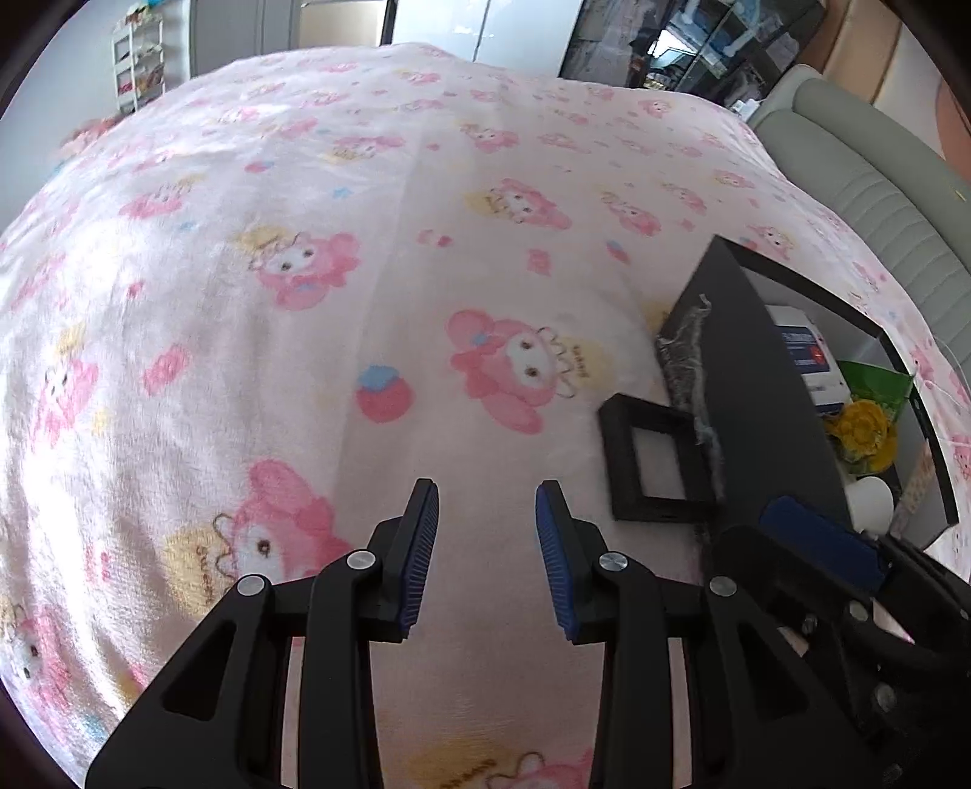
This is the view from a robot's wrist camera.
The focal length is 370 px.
The Euclidean distance from the cartoon girl located at [514, 365] to the pink cartoon blanket located at [321, 280] measures 0.132 metres.
For the cartoon girl located at [514, 365], the width is 0.076 metres.
